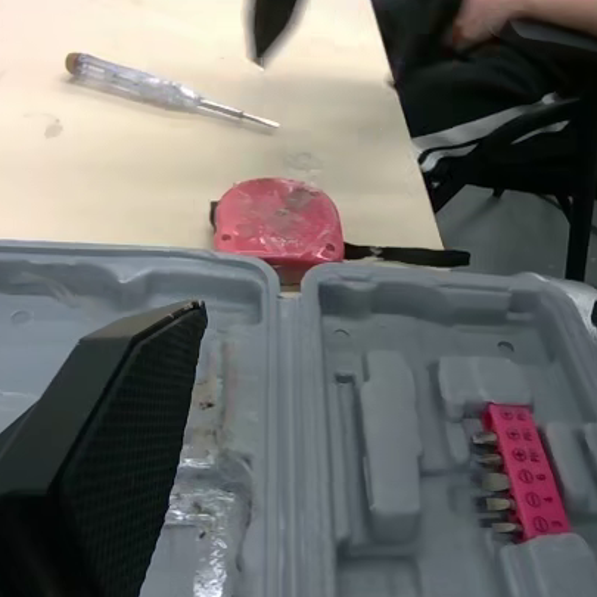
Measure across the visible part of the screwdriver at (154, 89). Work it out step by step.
Actual span ≈ 13.1 cm
Endpoints: (66, 63), (277, 127)
Span in the image = sqrt((277 - 66)^2 + (127 - 63)^2) = 220 px
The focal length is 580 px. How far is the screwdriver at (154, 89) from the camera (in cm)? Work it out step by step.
Distance from the camera = focal length * actual span / span in the image = 580 * 13.1 / 220 = 34.5 cm
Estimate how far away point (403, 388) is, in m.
0.214
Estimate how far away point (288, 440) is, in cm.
18.8
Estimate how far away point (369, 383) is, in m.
0.212
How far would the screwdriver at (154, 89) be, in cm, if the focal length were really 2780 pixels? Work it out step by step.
Distance from the camera = focal length * actual span / span in the image = 2780 * 13.1 / 220 = 165.5 cm
